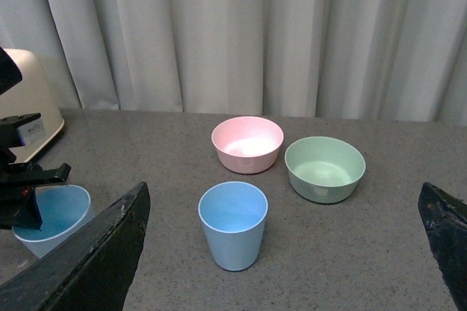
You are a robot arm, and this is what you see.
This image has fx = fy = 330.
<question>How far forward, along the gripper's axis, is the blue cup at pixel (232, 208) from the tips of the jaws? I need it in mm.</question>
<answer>Roughly 224 millimeters.</answer>
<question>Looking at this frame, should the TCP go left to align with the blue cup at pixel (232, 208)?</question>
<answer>Yep.</answer>
